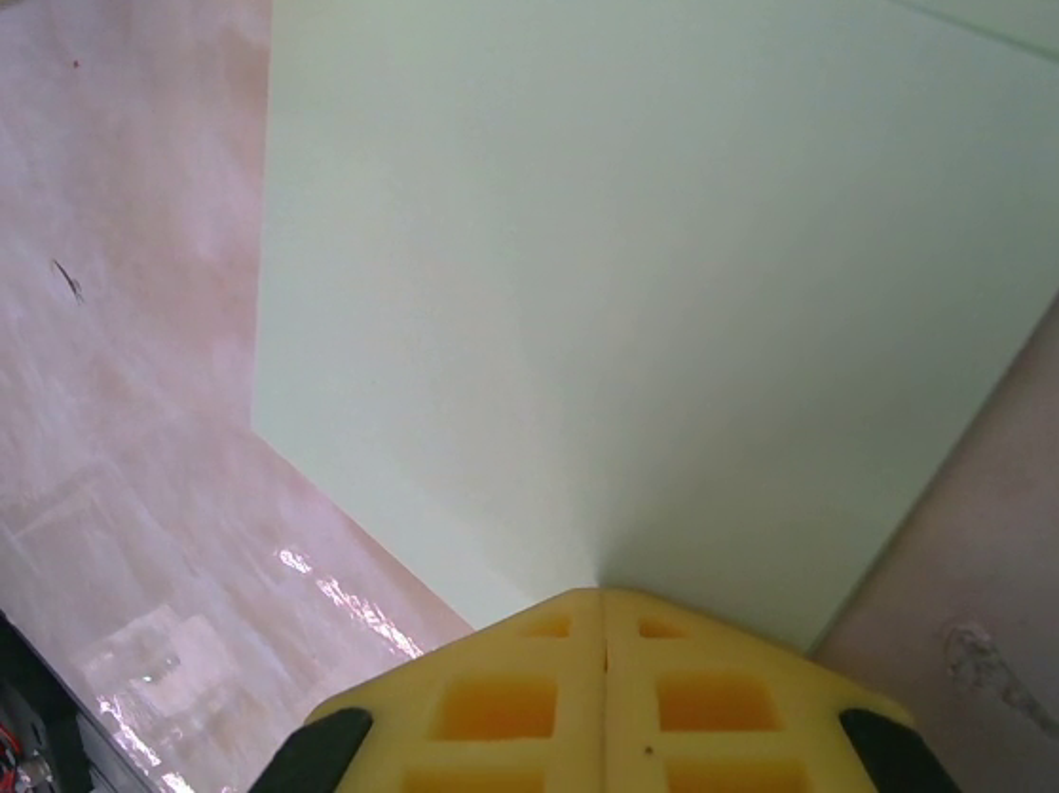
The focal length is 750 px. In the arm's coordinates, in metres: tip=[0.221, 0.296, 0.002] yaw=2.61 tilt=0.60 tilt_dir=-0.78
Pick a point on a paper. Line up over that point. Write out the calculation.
Paper: at (648, 260)
Where the gripper would land: (615, 625)
Error right in the image ≈ 0.005 m
Error up in the image ≈ 0.047 m
Image right, in the arm's axes = (cos(yaw), sin(yaw)) = (cos(2.61), sin(2.61)) = (-0.862, 0.507)
Image up, in the arm's axes = (-sin(yaw), cos(yaw)) = (-0.507, -0.862)
Move = error right × image right + error up × image up = 0.005 × (-0.862, 0.507) + 0.047 × (-0.507, -0.862) = (-0.028, -0.038) m
Target = tip + move = (0.221, 0.296) + (-0.028, -0.038) = (0.193, 0.258) m
Length of the move = √((-0.028)² + (-0.038)²) = 0.047 m
Already lined up (within 0.02 m)? 0.047 ≥ 0.02, so no
